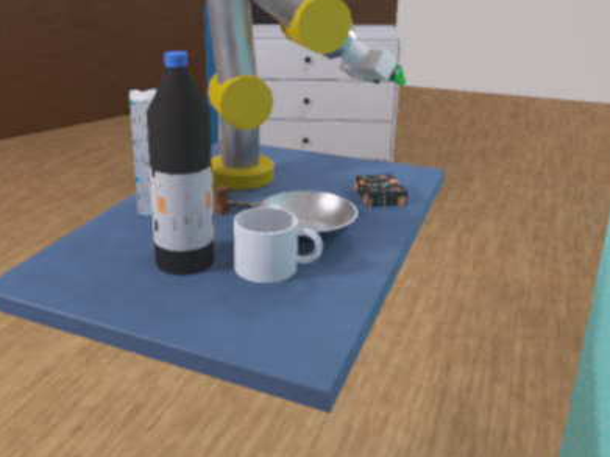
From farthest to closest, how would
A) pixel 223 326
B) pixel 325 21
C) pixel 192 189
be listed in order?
1. pixel 325 21
2. pixel 192 189
3. pixel 223 326

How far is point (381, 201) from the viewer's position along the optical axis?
3.809ft

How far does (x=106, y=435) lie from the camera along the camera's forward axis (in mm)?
1706

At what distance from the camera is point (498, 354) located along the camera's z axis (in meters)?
2.12

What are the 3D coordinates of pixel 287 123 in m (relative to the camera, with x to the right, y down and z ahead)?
(-0.071, -0.437, 2.666)

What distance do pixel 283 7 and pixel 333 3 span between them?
8.6 centimetres

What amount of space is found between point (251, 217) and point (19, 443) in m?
1.13

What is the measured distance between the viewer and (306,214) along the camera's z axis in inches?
43.34

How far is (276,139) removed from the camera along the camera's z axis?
269.6 cm

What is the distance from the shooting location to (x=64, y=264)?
0.93m

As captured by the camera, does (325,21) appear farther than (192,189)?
Yes

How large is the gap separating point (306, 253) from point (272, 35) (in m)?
1.75

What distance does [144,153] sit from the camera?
105.0cm

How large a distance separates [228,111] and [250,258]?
361mm

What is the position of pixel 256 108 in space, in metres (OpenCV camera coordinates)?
(-0.088, -0.220, 1.163)

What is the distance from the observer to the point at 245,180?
1204 mm

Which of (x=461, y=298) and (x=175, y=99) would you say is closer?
(x=175, y=99)
